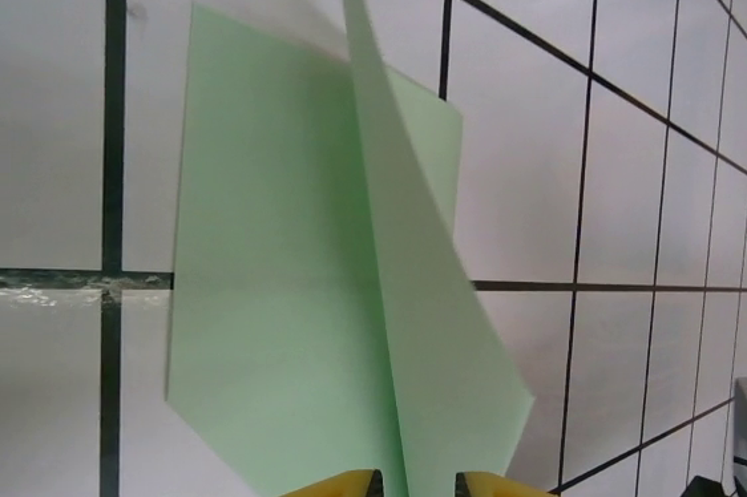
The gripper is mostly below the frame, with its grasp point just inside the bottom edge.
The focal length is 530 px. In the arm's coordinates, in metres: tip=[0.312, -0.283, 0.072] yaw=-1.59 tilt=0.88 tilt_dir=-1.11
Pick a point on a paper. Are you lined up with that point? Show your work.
Paper: pixel (295, 314)
Where the gripper would land, going straight down: (245, 419)
Error right in the image ≈ 0.015 m
Error up in the image ≈ 0.026 m
Image right, in the arm's axes = (cos(yaw), sin(yaw)) = (cos(-1.59), sin(-1.59)) = (-0.019, -1.000)
Image up, in the arm's axes = (-sin(yaw), cos(yaw)) = (1.000, -0.019)
Move = error right * image right + error up * image up = 0.015 * (-0.019, -1.000) + 0.026 * (1.000, -0.019) = (0.026, -0.015) m
Target = tip + move = (0.312, -0.283) + (0.026, -0.015) = (0.338, -0.298) m
Length of the move = sqrt(0.026^2 + (-0.015)^2) = 0.030 m
Lined up (within 0.02 m)? 0.030 >= 0.02, so no
